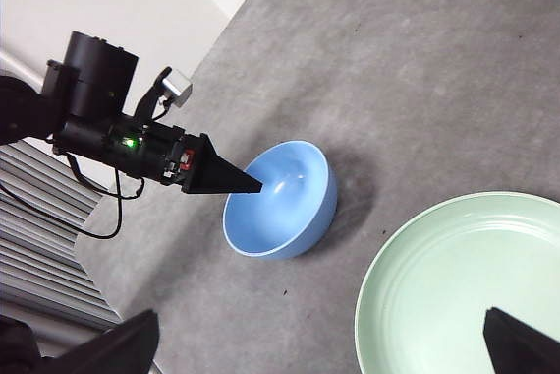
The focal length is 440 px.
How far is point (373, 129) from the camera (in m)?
0.496
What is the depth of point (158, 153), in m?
0.423
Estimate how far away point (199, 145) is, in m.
0.435
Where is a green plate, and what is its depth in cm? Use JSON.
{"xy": [517, 252], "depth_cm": 34.5}
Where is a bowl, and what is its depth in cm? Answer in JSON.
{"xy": [277, 222], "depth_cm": 49.5}
